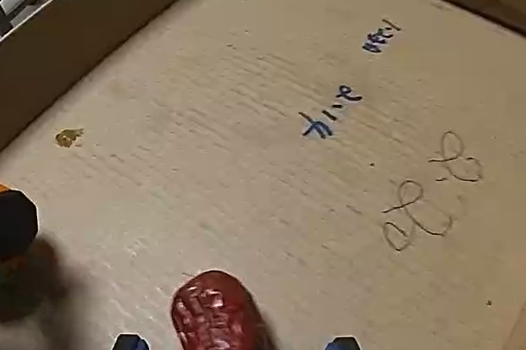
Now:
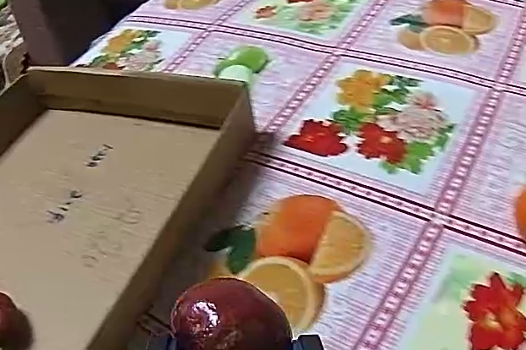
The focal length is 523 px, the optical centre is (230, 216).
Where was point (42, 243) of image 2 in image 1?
[291, 172]
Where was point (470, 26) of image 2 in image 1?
out of view
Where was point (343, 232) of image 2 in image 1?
out of view
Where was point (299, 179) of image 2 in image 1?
out of view
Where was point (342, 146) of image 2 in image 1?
out of view
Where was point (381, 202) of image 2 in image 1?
out of view
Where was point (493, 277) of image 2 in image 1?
out of view
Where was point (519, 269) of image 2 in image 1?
out of view
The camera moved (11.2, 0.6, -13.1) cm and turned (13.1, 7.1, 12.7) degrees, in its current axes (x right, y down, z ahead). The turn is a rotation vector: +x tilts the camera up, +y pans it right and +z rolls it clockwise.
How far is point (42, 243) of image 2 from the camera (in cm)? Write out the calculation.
In image 1: (291, 172)
Lens distortion: too large to triangulate
Estimated depth ≈ 29.8 cm
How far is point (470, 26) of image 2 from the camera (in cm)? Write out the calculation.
In image 1: out of view, so can't triangulate
Estimated depth ≈ 35.6 cm
